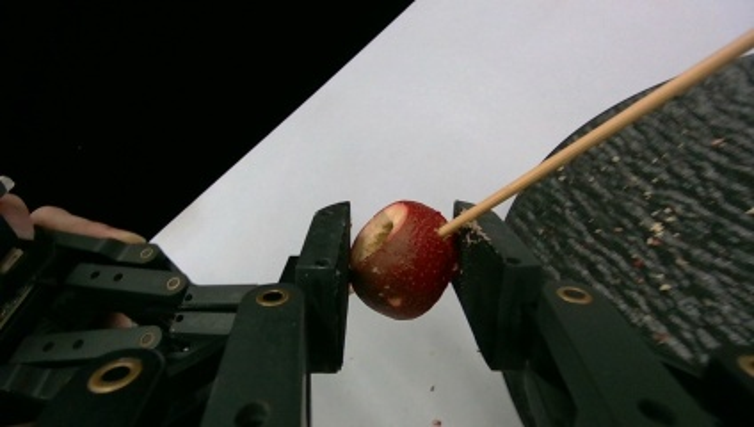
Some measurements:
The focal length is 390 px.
The width of the fruit is 2.6 cm.
Measured point to point, the round black textured plate at (635,223) and the fruit at (404,258) are 12.1 cm apart.
Between the fruit and the round black textured plate, the object deeper in the scene is the round black textured plate.
